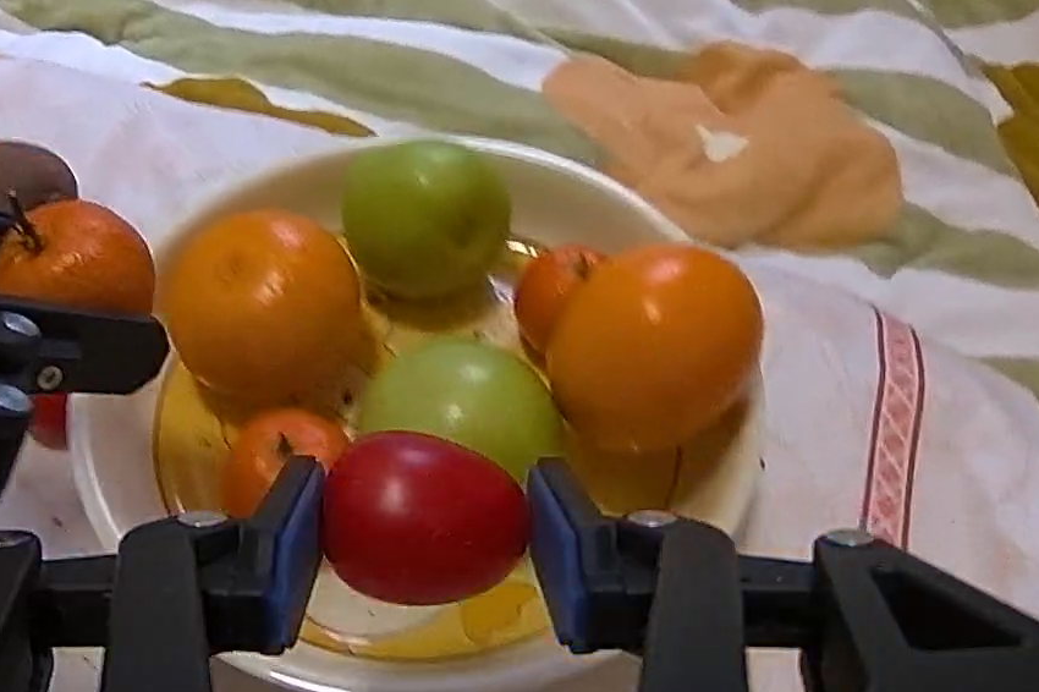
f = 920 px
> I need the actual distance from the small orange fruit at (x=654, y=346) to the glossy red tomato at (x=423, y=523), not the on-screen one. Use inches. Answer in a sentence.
The segment joining the small orange fruit at (x=654, y=346) and the glossy red tomato at (x=423, y=523) has a length of 4.4 inches.
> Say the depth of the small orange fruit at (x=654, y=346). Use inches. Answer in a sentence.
Judging by eye, the small orange fruit at (x=654, y=346) is 8.8 inches from the camera.
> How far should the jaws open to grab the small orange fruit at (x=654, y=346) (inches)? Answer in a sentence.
Side to side, the width of the small orange fruit at (x=654, y=346) is about 2.2 inches.
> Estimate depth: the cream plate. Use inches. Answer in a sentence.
The distance from the camera to the cream plate comes out to 12.5 inches.
